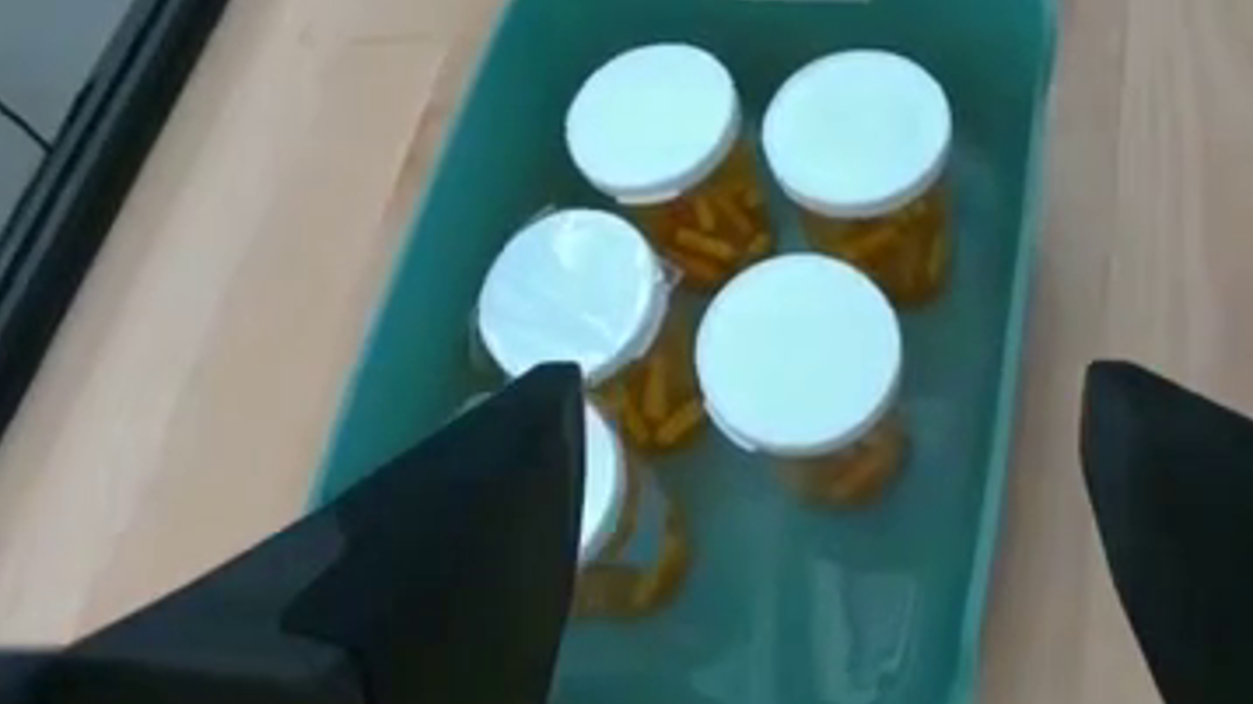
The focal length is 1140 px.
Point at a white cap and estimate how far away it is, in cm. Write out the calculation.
Location: (803, 327)
Opposite edges: (698, 353), (901, 353)
Apparent size = 901 - 698 = 203 px
True size ~ 4.4 cm
Depth = focal length * true size / apparent size = 1140 * 4.4 / 203 = 24.7 cm
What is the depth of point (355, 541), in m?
0.070
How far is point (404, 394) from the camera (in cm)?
26.5
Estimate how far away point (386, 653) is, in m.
0.062
